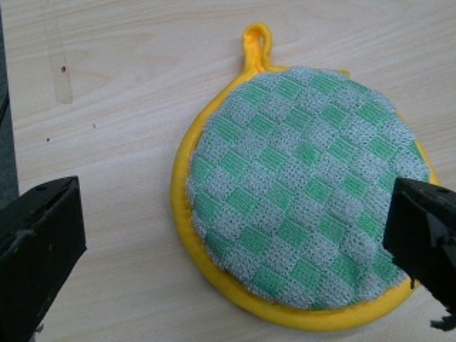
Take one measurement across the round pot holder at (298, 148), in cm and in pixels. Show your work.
Physical span ~ 11.3 cm
Edges: (244, 307), (369, 90)
Apparent span = sqrt((369 - 244)**2 + (307 - 90)**2) = 250 px
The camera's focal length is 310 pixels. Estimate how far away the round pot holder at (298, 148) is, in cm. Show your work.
Distance = focal length * physical span / apparent span = 310 * 11.3 / 250 = 14.0 cm
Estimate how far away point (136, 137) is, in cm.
16.8
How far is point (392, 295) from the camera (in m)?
0.131
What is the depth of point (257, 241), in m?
0.128
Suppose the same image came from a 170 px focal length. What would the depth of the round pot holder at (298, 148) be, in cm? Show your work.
Distance = focal length * physical span / apparent span = 170 * 11.3 / 250 = 7.7 cm
